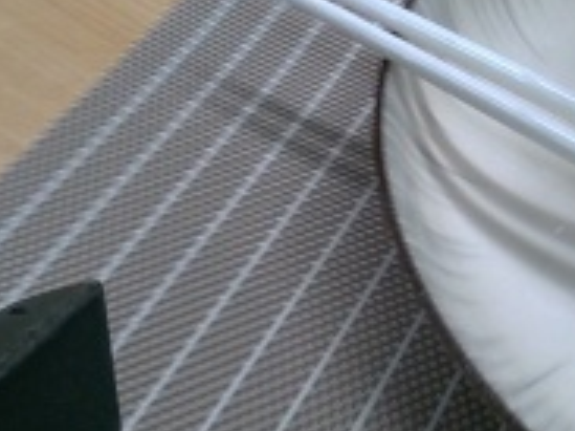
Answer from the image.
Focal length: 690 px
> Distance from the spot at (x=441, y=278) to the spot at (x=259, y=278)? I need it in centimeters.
4.4 cm
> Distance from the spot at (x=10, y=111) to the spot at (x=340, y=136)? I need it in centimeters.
8.1 cm
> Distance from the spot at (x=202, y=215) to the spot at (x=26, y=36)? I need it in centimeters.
7.6 cm
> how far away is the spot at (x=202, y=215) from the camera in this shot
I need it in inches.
6.3 in
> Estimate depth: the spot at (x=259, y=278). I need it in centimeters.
15.0 cm
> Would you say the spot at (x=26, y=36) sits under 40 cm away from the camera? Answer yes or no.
yes
